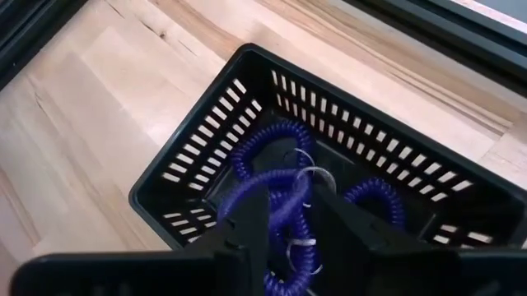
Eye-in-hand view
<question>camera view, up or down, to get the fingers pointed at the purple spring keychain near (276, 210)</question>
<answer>Down</answer>
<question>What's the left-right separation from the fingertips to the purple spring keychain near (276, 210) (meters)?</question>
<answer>0.005 m to the left</answer>
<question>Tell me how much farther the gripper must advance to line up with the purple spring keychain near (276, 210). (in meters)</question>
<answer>Roughly 0.028 m</answer>
